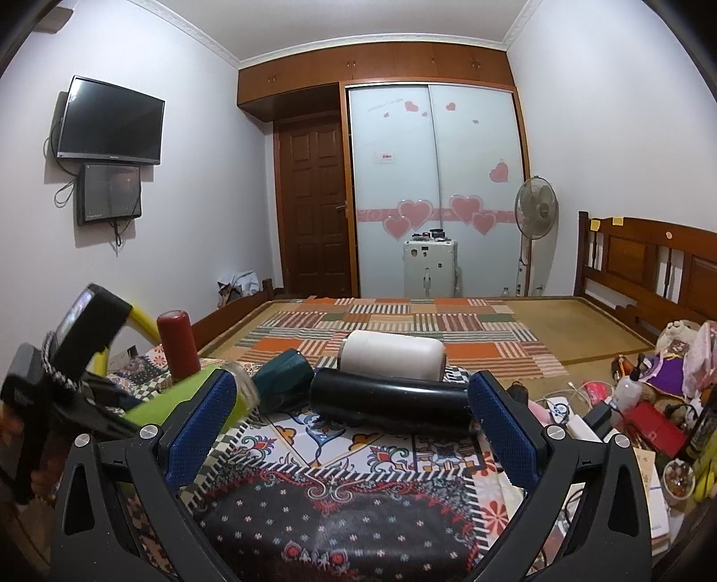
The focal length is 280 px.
Checking: how far is the surface at (381, 224) from the surface at (127, 333)?
a: 1962 mm
b: 3659 mm

a

Which one is farther, camera-wise: the surface at (203, 329) or the surface at (229, 498)?
a: the surface at (203, 329)
b: the surface at (229, 498)

a

Depth check: is the surface at (381, 224) in front of the surface at (507, 419) from the camera's point of view?
a: No
b: Yes

a

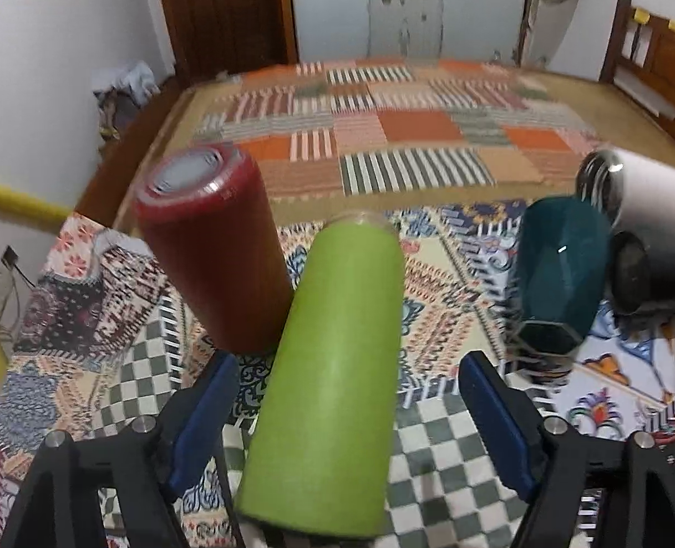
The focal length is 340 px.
Checking: how far is the surface at (563, 150) from the surface at (374, 416)?
a: 1186 mm
b: 836 mm

b

Which one is farther, camera-wise: the surface at (540, 338) or the surface at (482, 21)?
a: the surface at (540, 338)
b: the surface at (482, 21)

b

Depth check: is the surface at (300, 27) in front of the surface at (374, 416) from the camera's point of view?
a: No
b: Yes

a

